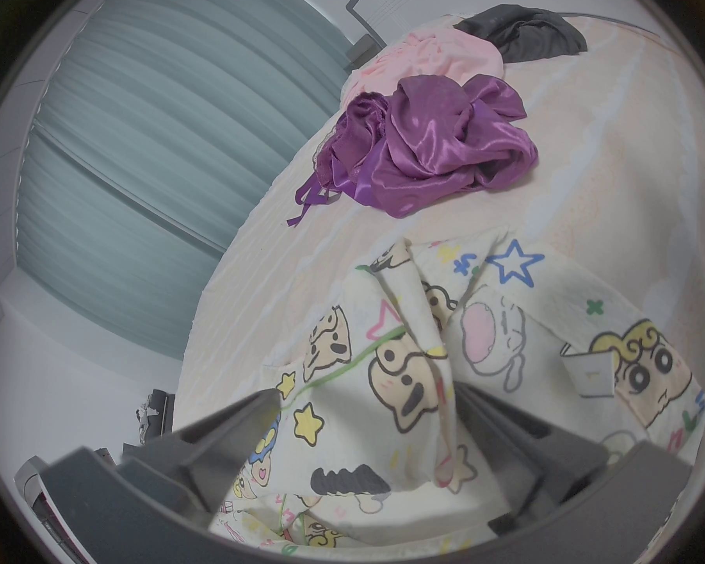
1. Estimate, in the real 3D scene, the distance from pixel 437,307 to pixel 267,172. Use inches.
approximately 57.9 inches
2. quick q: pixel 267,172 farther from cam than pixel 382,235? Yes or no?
yes
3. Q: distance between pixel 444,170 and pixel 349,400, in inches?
approximately 5.5 inches
